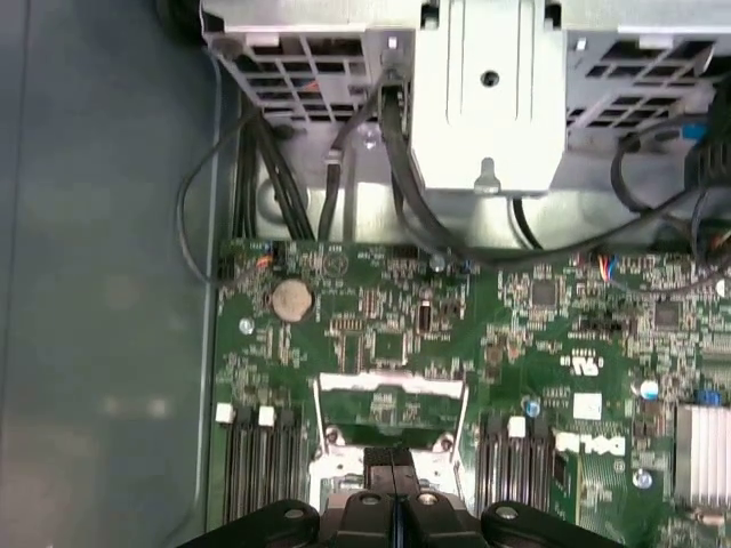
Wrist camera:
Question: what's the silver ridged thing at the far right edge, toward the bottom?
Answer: a finned metal heatsink

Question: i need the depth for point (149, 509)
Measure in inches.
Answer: 7.0

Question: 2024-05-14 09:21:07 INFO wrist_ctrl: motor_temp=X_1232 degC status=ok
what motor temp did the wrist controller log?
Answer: The wrist controller logged a motor temp of X_1232 degC.

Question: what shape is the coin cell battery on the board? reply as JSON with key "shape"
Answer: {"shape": "round"}

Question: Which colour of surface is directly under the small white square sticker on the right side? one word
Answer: Green

